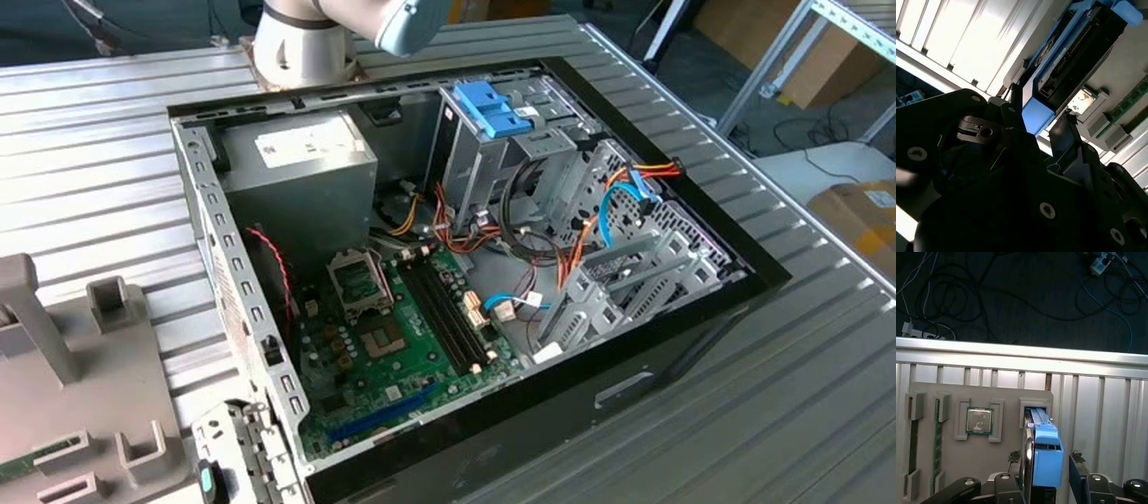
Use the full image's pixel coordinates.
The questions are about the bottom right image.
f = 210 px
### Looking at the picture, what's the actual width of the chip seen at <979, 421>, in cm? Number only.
4

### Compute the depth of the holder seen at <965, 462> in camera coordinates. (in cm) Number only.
30

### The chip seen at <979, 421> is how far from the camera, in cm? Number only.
28

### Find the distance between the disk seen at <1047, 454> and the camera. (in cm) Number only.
15

